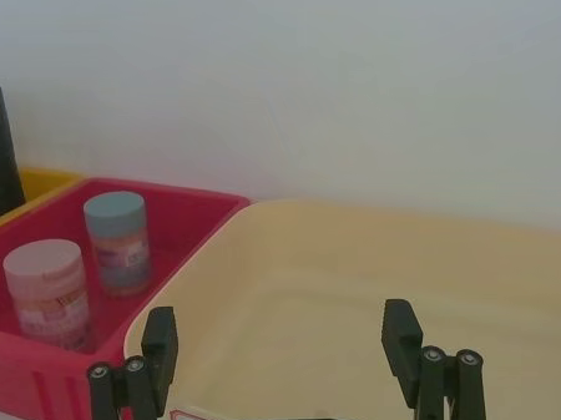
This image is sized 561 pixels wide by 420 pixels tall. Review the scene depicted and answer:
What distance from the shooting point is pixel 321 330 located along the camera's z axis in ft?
1.257

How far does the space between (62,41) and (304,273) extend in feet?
1.016

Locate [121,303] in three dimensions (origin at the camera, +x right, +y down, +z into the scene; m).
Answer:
(-0.134, 0.079, 0.404)

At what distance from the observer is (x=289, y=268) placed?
44.4cm

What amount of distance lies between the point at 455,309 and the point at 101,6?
391 millimetres

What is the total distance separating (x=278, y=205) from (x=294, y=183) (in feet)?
0.085

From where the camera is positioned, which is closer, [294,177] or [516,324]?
[516,324]

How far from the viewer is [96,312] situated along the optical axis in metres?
0.394

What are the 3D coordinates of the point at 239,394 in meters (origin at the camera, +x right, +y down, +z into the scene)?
(-0.028, 0.126, 0.330)

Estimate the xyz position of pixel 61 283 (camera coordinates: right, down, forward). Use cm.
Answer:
(-14.3, 4.8, 31.1)

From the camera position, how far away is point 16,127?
51.5 cm

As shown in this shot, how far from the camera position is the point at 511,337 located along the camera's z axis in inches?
14.65

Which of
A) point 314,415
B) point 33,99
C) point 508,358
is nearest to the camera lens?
point 314,415

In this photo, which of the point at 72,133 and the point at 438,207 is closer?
the point at 438,207

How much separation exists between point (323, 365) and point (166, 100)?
0.266m

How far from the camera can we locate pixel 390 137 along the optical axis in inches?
15.31

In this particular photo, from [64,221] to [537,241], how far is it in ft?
1.320

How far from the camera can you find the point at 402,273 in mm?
416

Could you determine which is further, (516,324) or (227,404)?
(516,324)

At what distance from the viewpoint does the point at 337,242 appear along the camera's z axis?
42.5cm

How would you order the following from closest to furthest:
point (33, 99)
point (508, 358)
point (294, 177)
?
point (508, 358), point (294, 177), point (33, 99)

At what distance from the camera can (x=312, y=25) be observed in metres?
0.362

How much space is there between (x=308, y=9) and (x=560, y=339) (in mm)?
305
